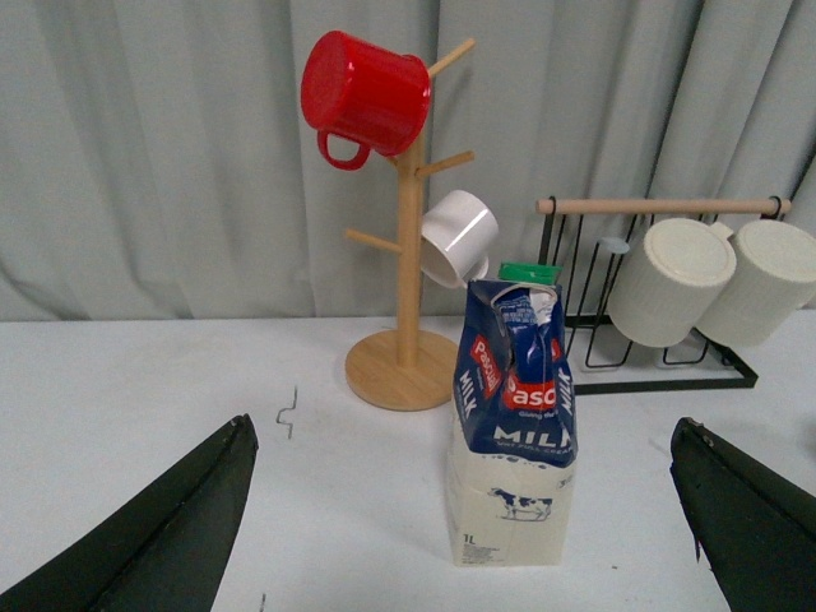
Before approaching the cup at (364, 92), the arm must first move 3.7 cm to the left and 2.9 cm up.
For the fingertips to be even with the cup at (364, 92), the arm must advance 28.0 cm.
